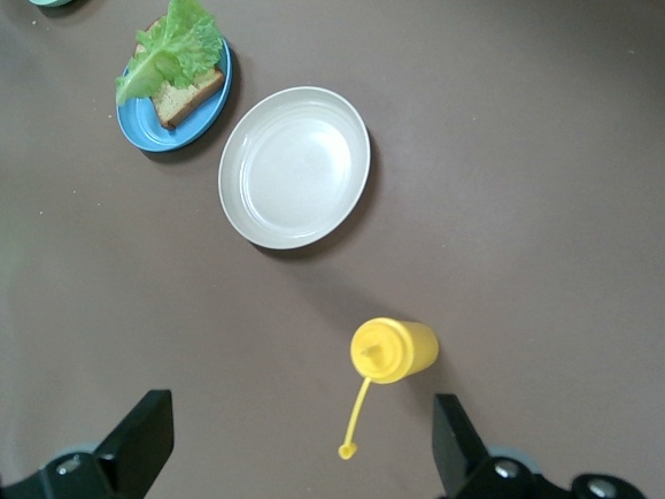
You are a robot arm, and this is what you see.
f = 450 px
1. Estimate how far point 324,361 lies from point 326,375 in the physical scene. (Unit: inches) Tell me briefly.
Straight line: 0.6 inches.
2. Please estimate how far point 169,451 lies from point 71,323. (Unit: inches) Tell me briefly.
Looks like 23.5 inches.
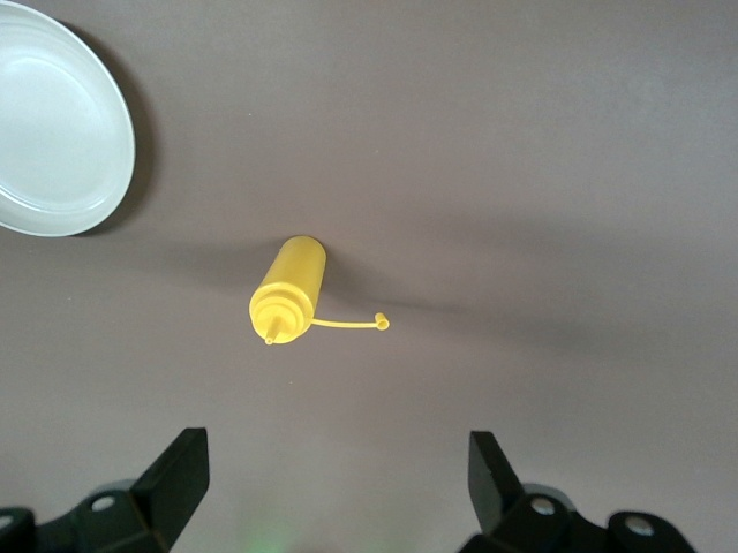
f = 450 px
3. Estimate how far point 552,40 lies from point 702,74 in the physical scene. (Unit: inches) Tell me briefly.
Straight line: 5.5 inches.
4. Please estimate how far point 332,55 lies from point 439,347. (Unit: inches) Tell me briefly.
Looks like 12.3 inches.
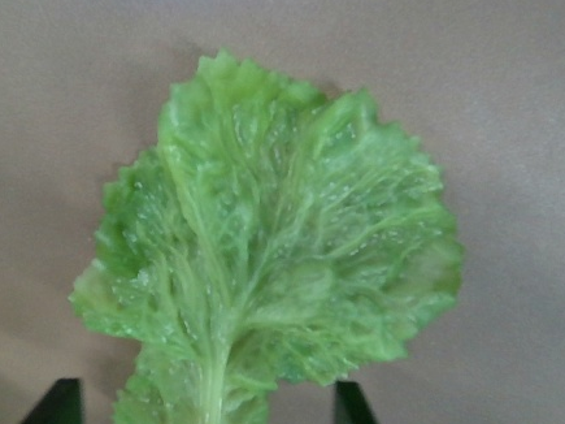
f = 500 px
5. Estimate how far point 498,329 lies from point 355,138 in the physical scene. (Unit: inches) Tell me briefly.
Straight line: 3.6 inches.
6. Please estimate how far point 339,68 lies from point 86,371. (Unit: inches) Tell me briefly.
Looks like 5.7 inches.
